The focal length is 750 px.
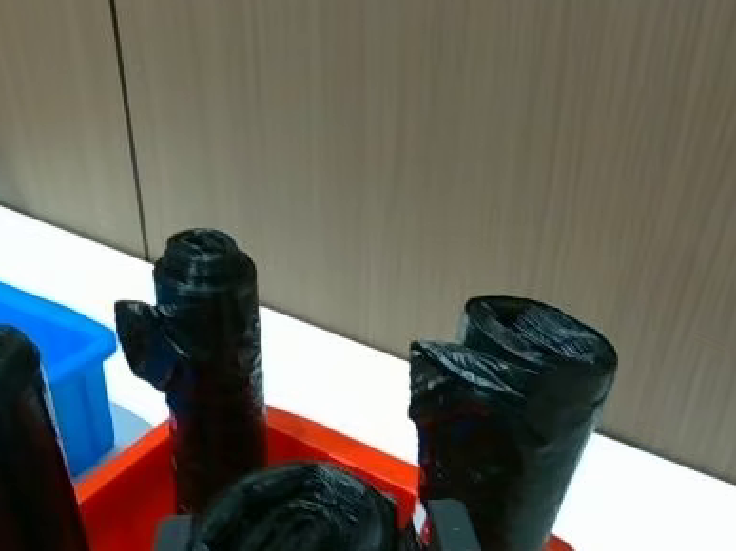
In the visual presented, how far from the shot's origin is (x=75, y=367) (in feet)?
1.19

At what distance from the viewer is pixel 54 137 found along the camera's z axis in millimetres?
618

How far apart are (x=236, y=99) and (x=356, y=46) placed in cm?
10.3

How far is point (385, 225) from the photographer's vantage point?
0.47 meters

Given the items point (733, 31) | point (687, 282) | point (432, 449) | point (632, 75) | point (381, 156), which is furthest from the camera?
point (381, 156)

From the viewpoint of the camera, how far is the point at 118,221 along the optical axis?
615mm

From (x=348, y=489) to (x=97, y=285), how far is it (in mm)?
473

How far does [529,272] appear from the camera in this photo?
426 millimetres

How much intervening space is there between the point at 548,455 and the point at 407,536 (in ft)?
0.23

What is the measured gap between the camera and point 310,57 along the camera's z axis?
1.472 ft

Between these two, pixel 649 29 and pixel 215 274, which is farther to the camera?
pixel 649 29

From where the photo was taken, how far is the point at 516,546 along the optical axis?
231 mm

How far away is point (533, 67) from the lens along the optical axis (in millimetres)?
379

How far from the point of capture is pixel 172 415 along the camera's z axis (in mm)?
286

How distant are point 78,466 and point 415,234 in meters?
0.23

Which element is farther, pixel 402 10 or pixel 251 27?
pixel 251 27

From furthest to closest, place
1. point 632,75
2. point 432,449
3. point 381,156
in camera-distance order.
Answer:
point 381,156, point 632,75, point 432,449

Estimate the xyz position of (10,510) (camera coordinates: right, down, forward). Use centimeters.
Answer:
(-10.1, 6.7, 20.1)

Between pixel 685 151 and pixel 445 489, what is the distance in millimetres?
212

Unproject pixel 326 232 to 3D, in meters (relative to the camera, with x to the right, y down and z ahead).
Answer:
(-0.028, -0.028, 0.497)

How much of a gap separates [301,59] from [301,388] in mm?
202

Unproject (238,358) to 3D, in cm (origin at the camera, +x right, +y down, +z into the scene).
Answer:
(-4.8, 3.1, 27.3)

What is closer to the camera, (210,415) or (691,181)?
(210,415)
